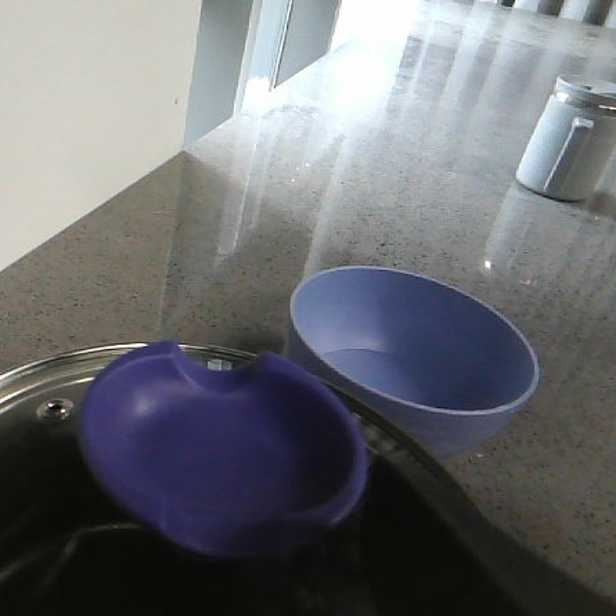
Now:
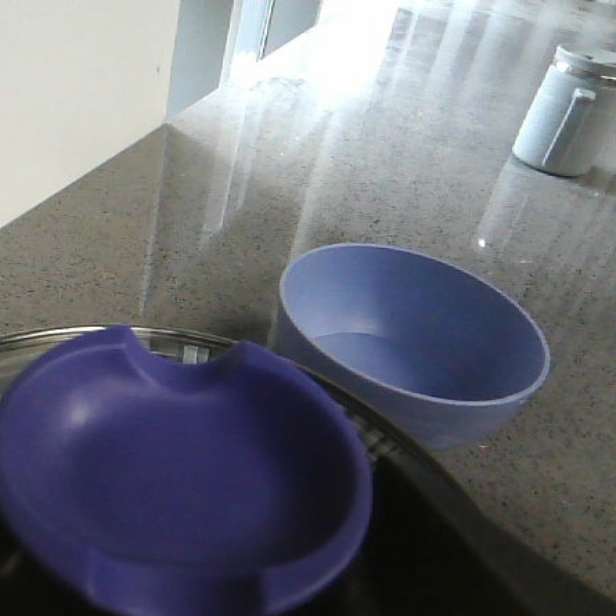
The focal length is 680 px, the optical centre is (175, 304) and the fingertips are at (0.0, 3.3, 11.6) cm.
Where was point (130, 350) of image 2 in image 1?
[178, 360]
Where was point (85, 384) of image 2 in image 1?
[144, 386]
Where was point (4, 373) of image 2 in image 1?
[68, 381]
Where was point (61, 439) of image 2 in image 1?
[130, 426]
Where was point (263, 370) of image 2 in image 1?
[282, 374]
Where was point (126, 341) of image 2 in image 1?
[174, 352]
